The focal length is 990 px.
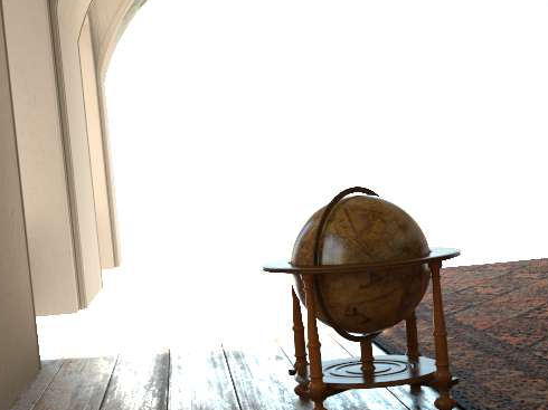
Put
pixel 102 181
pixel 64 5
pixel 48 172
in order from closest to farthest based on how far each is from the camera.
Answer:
pixel 48 172 < pixel 64 5 < pixel 102 181

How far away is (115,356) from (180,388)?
192cm

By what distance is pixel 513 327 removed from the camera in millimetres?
9079

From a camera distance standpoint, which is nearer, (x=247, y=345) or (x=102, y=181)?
(x=247, y=345)

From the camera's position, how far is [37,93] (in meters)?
13.2

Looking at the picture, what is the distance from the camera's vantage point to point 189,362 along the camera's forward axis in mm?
8716

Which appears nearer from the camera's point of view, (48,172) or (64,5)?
(48,172)

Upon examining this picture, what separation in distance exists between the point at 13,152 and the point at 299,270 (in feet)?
12.5

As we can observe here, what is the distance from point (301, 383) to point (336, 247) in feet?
3.08

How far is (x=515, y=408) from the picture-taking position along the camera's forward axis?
240 inches

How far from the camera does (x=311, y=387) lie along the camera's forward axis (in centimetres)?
613

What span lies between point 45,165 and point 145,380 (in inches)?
234

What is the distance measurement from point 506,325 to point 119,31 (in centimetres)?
1499

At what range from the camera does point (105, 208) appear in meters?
21.1

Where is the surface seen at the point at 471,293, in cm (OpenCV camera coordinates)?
(228, 104, 1180)

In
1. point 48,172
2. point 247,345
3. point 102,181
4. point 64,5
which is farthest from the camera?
point 102,181

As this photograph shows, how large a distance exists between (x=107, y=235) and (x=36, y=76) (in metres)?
8.26

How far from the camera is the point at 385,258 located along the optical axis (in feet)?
20.2

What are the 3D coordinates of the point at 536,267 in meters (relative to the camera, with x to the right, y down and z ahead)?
(3.57, 0.88, 14.03)

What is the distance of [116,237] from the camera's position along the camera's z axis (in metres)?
21.9

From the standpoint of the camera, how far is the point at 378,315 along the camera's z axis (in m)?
6.25

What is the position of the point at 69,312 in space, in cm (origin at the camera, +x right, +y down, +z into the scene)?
(-278, 146, 1330)
